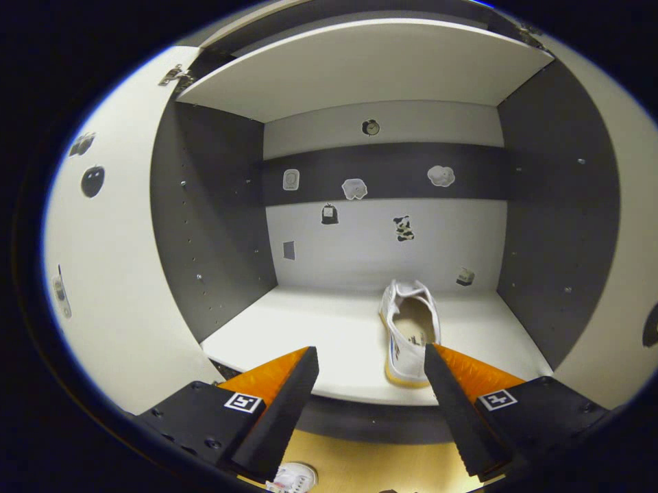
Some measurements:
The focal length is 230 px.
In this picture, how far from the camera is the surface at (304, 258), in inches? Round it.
19 in
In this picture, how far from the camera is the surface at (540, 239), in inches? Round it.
8 in
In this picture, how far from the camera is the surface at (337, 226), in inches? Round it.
17 in
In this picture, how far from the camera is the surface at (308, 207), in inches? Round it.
18 in
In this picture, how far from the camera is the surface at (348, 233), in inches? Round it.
17 in
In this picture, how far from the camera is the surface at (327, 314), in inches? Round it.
15 in
